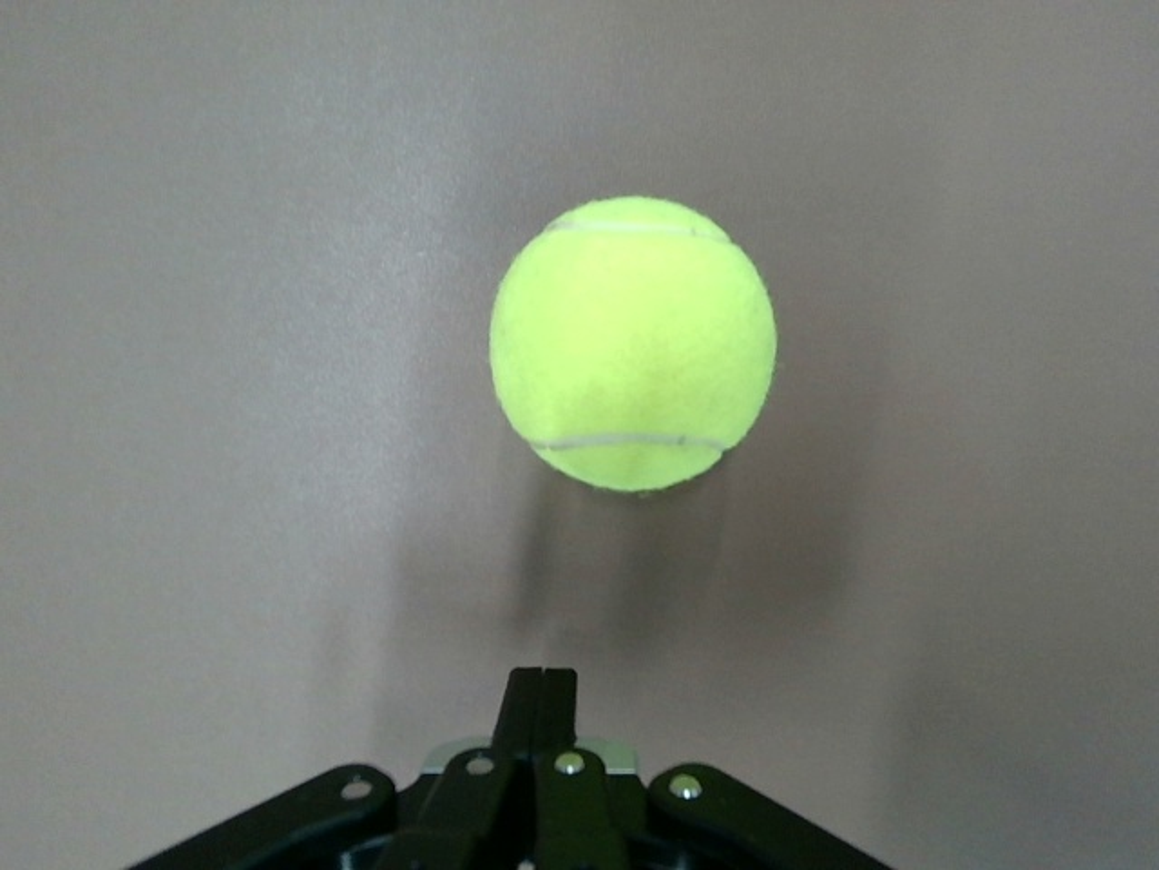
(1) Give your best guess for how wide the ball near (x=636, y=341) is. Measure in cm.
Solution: Something like 6.0 centimeters.
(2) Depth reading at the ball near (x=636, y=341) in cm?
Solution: That's 13.6 centimeters.
